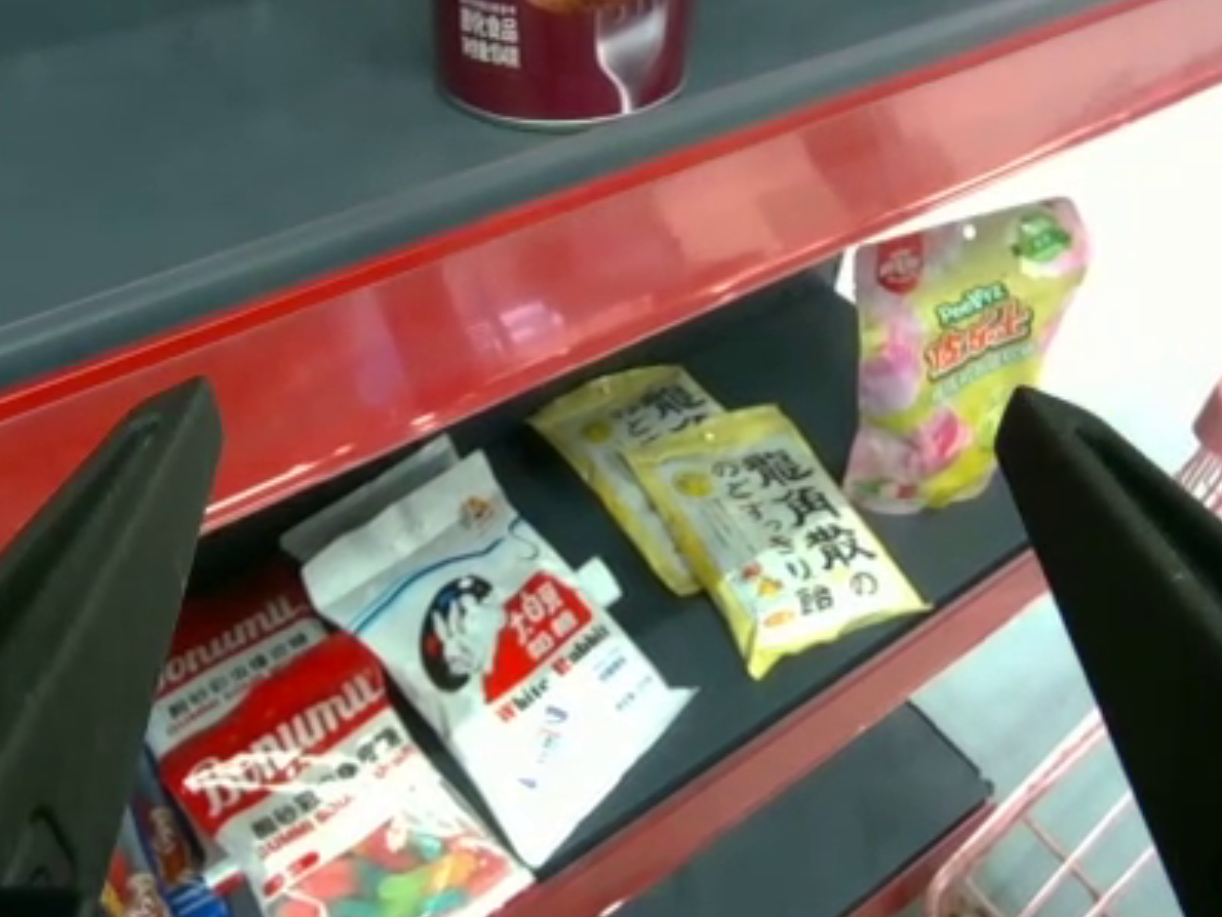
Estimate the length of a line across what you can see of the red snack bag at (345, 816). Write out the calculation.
Physical size ≈ 10.6 cm
Edge pixels: (250, 884), (426, 760)
Size in pixels = √((426 - 250)² + (884 - 760)²) = 215 px
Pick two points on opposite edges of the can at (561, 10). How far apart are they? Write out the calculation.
Physical size ≈ 6.2 cm
Edge pixels: (435, 10), (691, 10)
Size in pixels = 691 - 435 = 256 px
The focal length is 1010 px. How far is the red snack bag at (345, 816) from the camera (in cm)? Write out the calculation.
Distance from the camera = focal length · physical size / size in pixels = 1010 · 10.6 / 215 = 49.8 cm
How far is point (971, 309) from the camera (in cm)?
64.1
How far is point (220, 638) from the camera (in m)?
0.612
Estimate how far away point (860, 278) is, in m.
0.616
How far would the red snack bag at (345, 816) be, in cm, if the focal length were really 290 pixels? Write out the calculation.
Distance from the camera = focal length · physical size / size in pixels = 290 · 10.6 / 215 = 14.3 cm
